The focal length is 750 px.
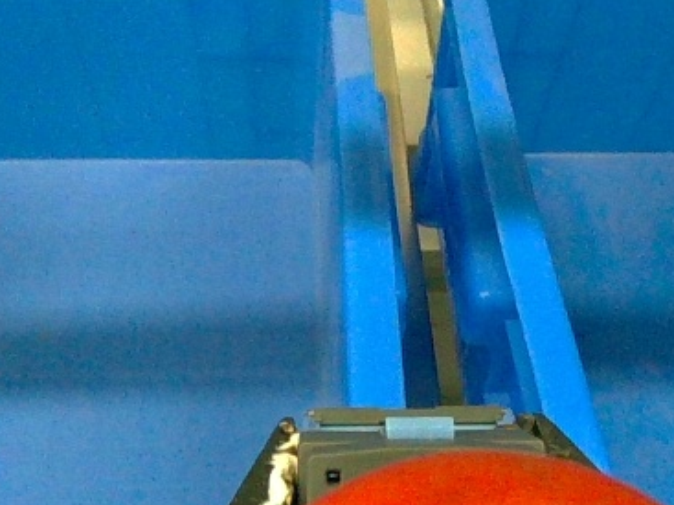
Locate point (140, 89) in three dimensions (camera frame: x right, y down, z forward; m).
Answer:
(-0.110, -0.092, 0.421)

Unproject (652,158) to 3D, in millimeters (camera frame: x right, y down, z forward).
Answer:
(205, -61, 480)

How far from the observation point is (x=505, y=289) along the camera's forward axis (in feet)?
0.74

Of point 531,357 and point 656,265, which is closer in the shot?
point 531,357

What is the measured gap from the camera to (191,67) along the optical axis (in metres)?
0.41

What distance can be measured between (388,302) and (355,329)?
0.046 ft

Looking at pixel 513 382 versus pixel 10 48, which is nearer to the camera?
pixel 513 382

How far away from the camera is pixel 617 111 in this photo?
1.479 feet

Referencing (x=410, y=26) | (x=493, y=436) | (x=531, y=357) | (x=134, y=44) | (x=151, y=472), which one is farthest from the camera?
(x=410, y=26)

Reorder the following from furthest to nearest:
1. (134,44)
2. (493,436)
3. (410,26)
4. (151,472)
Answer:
1. (410,26)
2. (134,44)
3. (151,472)
4. (493,436)

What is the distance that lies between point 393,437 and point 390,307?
0.13 m

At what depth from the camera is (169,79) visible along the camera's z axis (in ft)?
1.36

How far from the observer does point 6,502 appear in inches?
13.45

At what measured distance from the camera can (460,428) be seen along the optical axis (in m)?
0.10

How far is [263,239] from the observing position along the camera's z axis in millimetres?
435

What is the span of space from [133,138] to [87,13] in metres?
0.09

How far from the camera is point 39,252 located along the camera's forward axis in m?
0.43

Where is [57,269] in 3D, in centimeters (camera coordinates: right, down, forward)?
(-15.7, 1.0, 42.0)

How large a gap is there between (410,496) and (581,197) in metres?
0.42

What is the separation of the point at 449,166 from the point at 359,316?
99mm

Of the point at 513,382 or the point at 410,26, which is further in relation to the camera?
the point at 410,26

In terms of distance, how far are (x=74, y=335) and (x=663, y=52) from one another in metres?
0.36

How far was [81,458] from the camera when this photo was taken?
0.35 m
